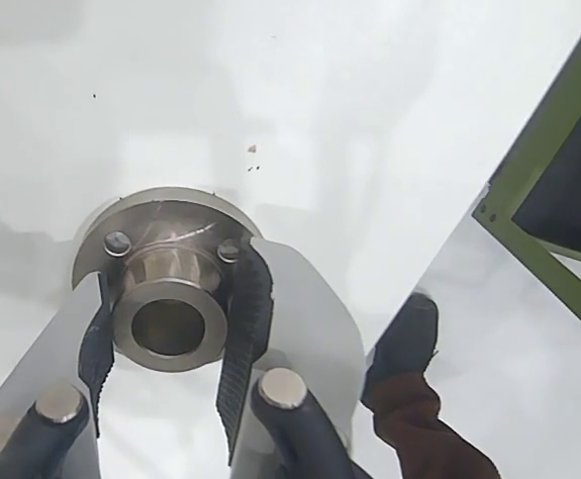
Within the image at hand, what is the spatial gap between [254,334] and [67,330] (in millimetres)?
39

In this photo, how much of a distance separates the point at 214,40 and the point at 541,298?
1006 millimetres

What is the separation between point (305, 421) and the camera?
0.08 meters

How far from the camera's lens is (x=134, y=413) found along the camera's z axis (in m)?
0.16

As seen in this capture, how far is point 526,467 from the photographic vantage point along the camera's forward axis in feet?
3.96

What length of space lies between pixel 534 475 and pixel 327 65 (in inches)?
54.57

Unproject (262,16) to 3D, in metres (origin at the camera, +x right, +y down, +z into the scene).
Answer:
(-0.007, -0.047, 0.108)

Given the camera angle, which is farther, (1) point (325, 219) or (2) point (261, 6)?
(1) point (325, 219)

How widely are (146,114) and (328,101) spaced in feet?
0.14

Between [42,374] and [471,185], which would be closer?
[42,374]

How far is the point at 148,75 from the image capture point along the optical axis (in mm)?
110

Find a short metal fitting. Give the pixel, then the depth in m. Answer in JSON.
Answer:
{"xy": [164, 236], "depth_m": 0.118}

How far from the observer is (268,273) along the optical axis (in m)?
0.11

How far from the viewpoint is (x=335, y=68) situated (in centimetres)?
11.6

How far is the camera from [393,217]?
136 mm

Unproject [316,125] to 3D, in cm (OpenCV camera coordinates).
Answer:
(0.5, -2.6, 12.1)

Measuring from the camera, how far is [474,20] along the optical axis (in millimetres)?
115

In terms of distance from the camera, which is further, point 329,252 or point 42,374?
point 329,252
